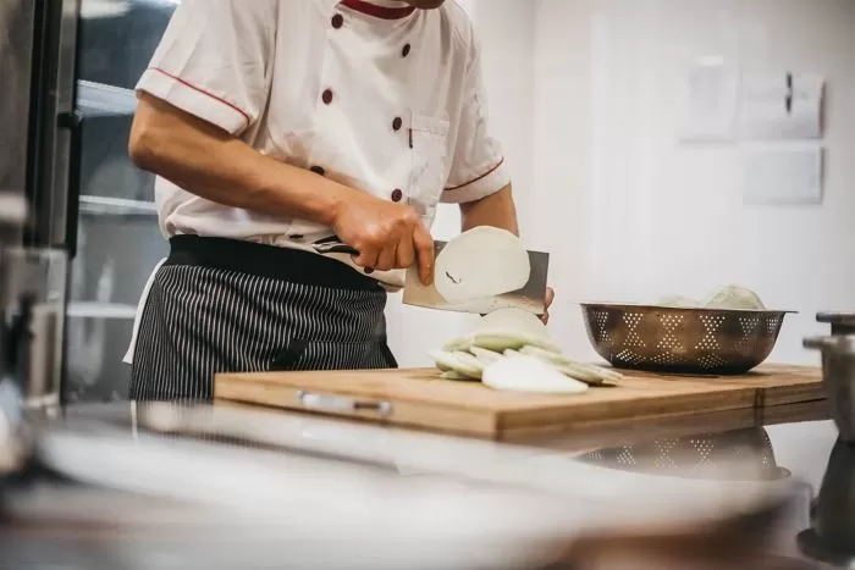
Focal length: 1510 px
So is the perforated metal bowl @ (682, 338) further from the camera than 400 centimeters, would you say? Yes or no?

no

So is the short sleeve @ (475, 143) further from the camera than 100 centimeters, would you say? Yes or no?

yes

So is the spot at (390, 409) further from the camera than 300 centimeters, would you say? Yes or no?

no

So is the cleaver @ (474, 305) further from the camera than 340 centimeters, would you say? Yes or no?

no

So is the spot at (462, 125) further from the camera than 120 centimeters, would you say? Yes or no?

yes

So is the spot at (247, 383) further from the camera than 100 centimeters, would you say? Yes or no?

yes

